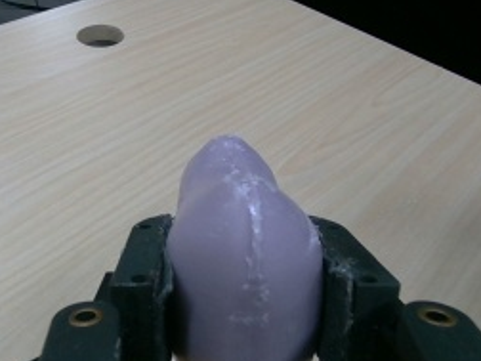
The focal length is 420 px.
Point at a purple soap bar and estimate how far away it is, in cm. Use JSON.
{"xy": [243, 245], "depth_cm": 7.3}
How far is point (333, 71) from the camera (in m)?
0.448
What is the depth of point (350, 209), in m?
0.312
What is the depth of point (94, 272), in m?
0.258
